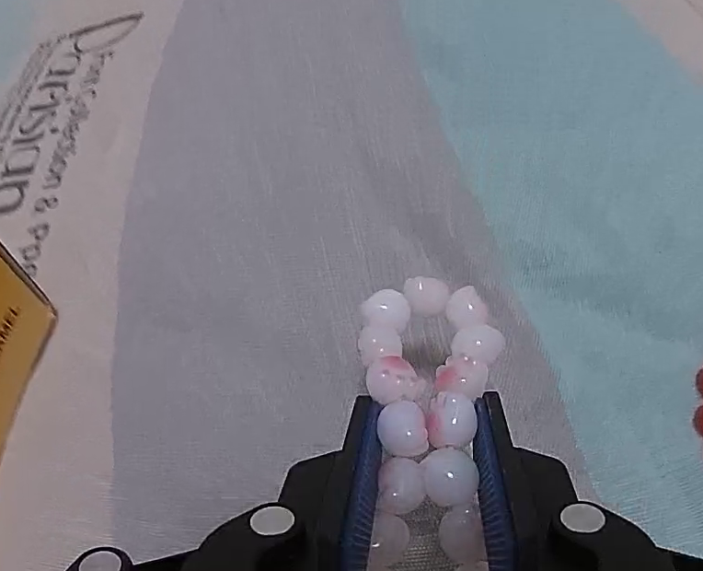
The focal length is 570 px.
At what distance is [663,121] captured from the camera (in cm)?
23.3

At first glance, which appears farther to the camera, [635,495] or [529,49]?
[529,49]

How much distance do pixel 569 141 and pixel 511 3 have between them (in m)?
0.134

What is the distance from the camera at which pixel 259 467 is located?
0.546 ft

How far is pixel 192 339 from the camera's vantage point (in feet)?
0.644

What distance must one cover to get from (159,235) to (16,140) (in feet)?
0.525

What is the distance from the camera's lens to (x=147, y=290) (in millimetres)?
211

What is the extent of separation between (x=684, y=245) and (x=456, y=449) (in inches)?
5.46

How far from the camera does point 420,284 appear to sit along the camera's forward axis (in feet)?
0.471

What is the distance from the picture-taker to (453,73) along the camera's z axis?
0.269m

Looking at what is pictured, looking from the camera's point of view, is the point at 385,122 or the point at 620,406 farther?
the point at 385,122

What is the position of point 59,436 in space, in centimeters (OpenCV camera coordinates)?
(-10.6, 5.3, 17.9)

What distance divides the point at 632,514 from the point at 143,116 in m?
0.288

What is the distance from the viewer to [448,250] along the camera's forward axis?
0.205 meters

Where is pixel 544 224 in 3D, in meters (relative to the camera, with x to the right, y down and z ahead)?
(0.073, -0.023, 0.206)

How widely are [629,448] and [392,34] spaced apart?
0.247m

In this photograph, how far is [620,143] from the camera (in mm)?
227

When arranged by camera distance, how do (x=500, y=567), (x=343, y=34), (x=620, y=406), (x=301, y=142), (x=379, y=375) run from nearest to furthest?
1. (x=500, y=567)
2. (x=379, y=375)
3. (x=620, y=406)
4. (x=301, y=142)
5. (x=343, y=34)

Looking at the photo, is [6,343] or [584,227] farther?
[584,227]

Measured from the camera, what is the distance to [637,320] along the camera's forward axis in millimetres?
178

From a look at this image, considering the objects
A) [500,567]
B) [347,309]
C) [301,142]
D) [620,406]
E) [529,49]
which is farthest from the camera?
[529,49]

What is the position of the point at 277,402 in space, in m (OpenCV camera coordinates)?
(-0.024, 0.037, 0.178)

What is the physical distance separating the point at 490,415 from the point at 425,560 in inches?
1.36
